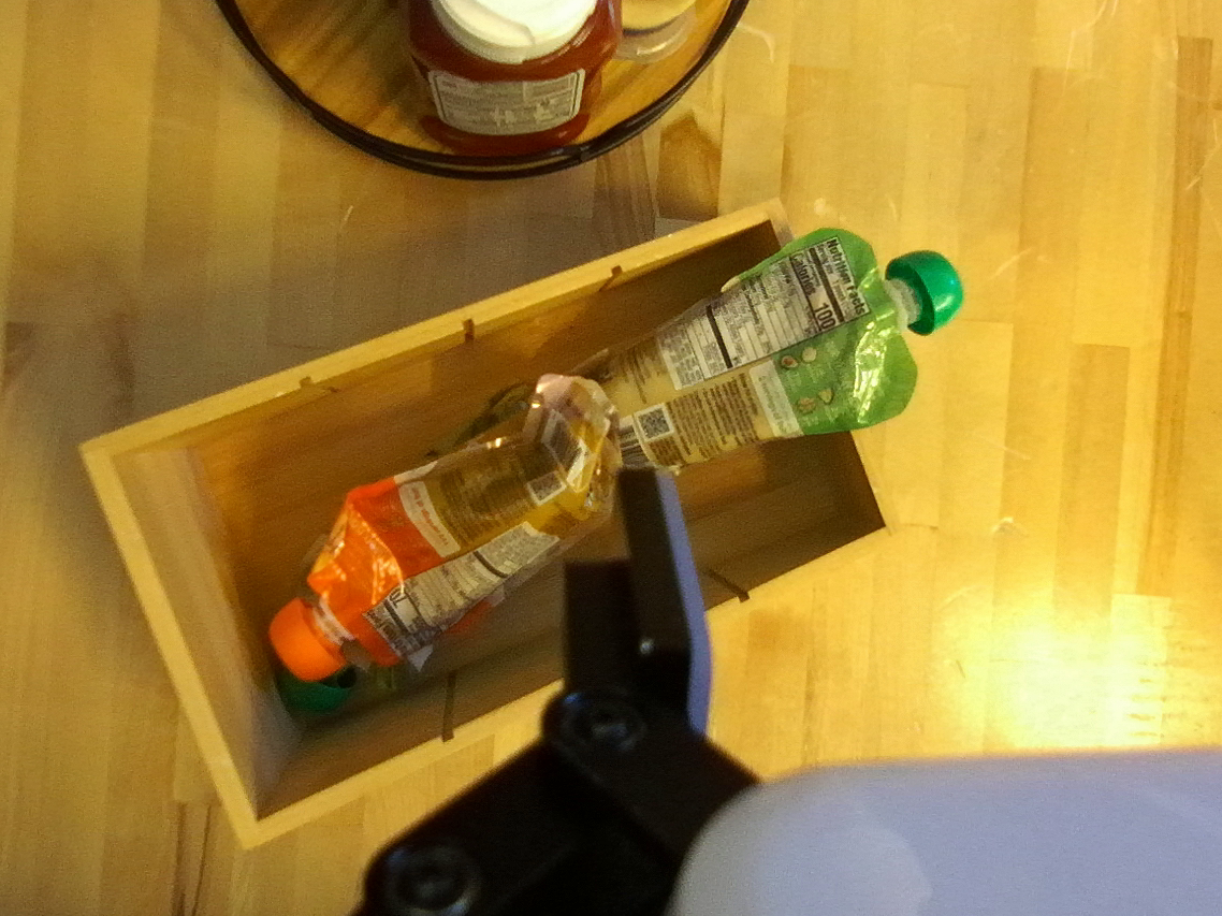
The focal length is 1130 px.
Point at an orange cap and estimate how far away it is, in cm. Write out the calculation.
Pixel: (308, 654)
Opposite edges: (278, 611), (325, 676)
Size in pixels = sqrt((325 - 278)^2 + (676 - 611)^2) = 80 px
True size: about 3.1 cm
Distance = focal length * true size / size in pixels = 1130 * 3.1 / 80 = 43.8 cm
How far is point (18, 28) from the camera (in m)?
0.491
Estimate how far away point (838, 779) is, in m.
0.080
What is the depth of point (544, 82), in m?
0.365
